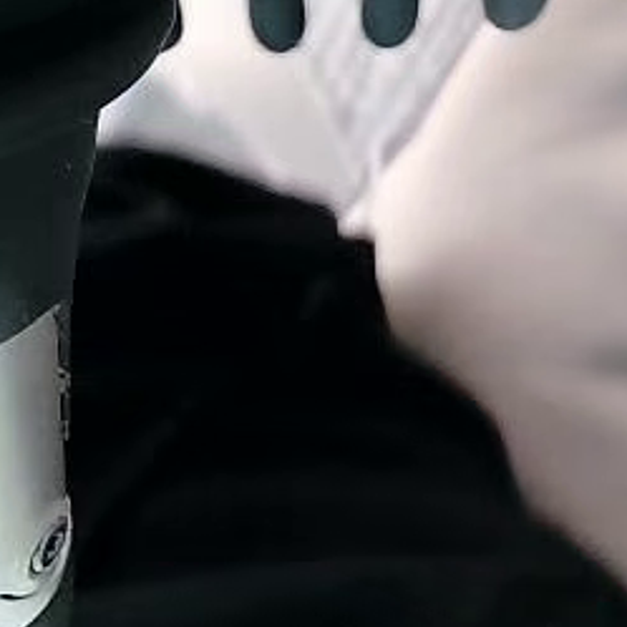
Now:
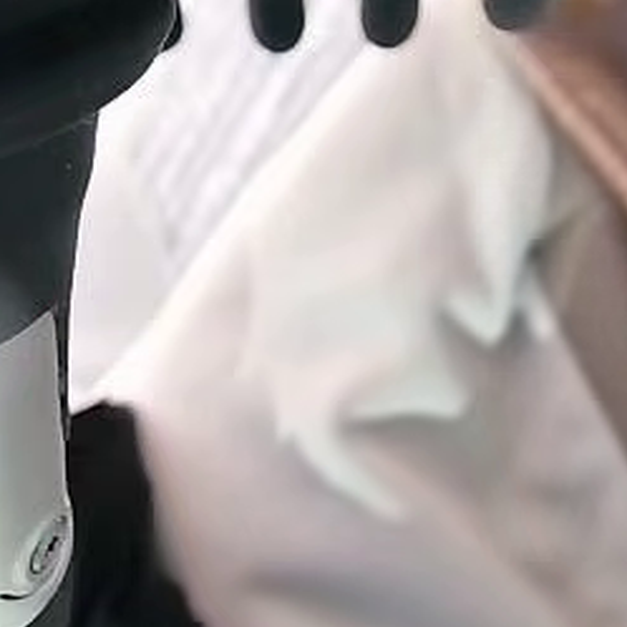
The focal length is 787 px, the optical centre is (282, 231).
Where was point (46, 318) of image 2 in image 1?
on the gripper
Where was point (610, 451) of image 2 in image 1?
out of view
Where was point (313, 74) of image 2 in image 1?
out of view
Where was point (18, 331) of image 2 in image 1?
on the gripper
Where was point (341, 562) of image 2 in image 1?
out of view
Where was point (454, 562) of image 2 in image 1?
out of view
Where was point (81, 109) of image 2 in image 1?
on the gripper
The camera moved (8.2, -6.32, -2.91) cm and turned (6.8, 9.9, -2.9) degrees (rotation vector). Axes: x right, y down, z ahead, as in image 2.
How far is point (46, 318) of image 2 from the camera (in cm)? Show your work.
Match in image 1: it moves with the camera, so can't triangulate
Estimated depth: about 7.0 cm
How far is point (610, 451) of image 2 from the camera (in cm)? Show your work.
Match in image 1: out of view, so can't triangulate
Estimated depth: about 42.2 cm
